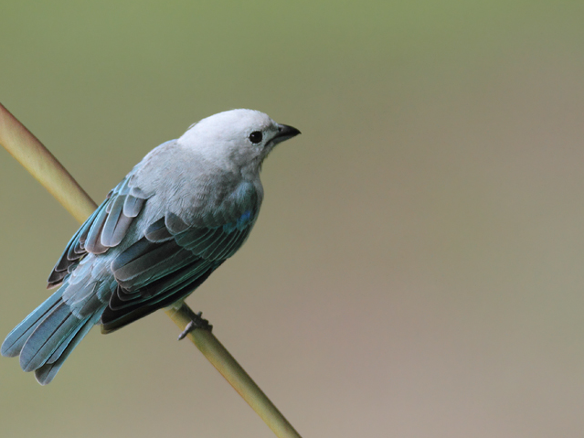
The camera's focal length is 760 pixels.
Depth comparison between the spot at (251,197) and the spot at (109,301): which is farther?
The spot at (251,197) is the farther one.
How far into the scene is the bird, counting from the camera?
About 31.4 centimetres from the camera.
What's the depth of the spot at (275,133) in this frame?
It's roughly 33.8 centimetres from the lens.
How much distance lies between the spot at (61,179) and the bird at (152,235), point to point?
About 5.4 centimetres apart.
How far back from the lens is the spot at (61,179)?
I'd estimate 27.2 centimetres.
